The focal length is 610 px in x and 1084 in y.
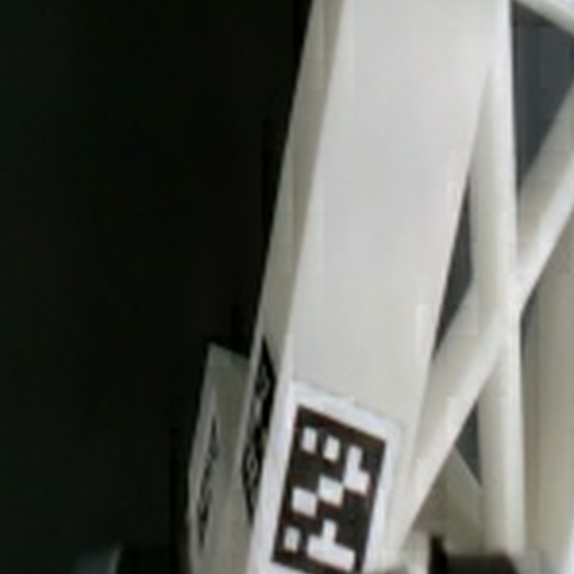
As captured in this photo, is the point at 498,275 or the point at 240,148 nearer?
the point at 498,275

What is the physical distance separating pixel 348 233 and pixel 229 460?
66mm

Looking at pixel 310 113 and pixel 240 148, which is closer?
pixel 310 113

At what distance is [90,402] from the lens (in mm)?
216

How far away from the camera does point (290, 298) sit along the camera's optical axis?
0.393 ft

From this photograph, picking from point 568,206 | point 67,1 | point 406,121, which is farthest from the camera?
point 67,1

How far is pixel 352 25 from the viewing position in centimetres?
11.4

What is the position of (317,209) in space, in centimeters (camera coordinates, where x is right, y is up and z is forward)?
(0.6, 0.8, 11.7)

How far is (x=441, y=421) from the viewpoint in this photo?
0.138 metres

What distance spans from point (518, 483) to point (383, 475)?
4.0cm

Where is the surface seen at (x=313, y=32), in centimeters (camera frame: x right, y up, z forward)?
(0.6, 3.1, 13.3)

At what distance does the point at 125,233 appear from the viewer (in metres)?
0.210

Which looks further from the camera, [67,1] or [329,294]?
[67,1]

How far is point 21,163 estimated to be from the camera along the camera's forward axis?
20.0cm

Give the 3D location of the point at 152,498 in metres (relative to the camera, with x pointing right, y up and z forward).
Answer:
(-0.050, -0.044, 0.226)

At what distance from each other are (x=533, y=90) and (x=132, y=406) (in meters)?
0.161

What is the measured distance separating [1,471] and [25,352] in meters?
0.026

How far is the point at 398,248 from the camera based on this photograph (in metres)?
0.121

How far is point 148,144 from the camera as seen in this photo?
206mm

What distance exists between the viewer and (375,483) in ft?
0.414

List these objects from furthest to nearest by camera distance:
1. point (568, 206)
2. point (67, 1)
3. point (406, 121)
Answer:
point (67, 1), point (568, 206), point (406, 121)

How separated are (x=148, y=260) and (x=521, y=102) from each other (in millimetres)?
141
